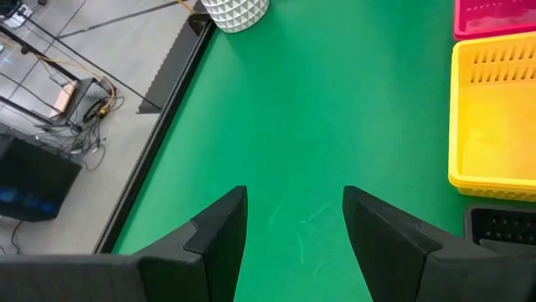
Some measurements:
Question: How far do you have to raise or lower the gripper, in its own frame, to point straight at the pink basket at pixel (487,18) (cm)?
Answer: 9 cm up

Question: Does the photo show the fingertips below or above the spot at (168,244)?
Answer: Above

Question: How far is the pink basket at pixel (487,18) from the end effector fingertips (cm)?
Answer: Around 33 cm

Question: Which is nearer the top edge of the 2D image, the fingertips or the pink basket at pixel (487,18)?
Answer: The pink basket at pixel (487,18)

